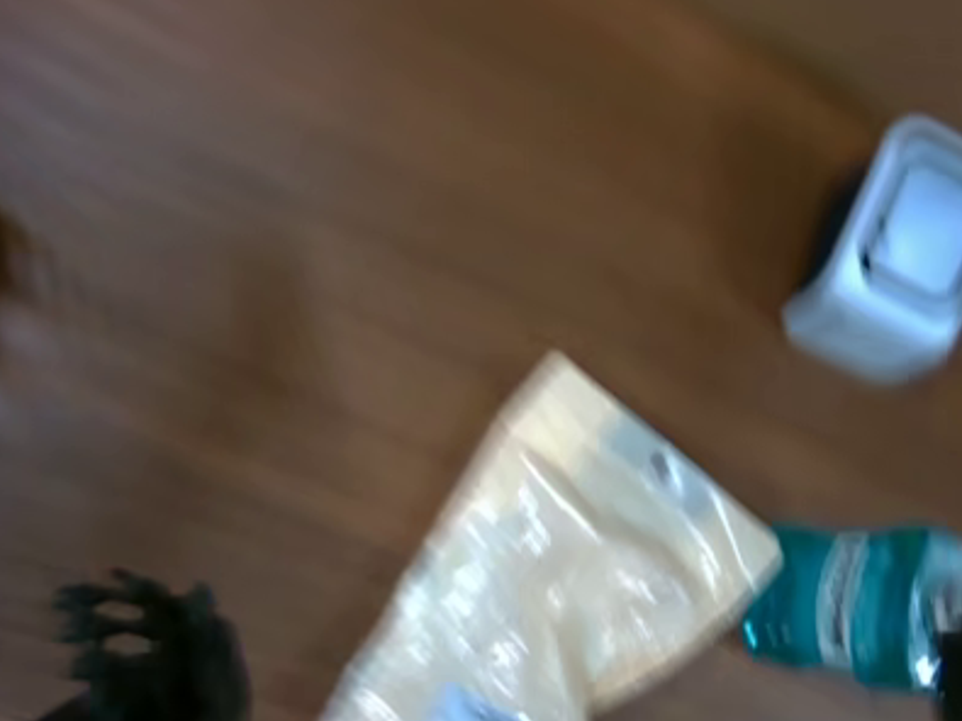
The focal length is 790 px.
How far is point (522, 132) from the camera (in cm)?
45.8
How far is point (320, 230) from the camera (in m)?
0.409
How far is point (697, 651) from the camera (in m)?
0.435
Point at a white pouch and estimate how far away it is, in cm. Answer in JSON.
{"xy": [593, 563], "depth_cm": 40.0}
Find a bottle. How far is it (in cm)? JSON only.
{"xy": [870, 590], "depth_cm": 34.8}
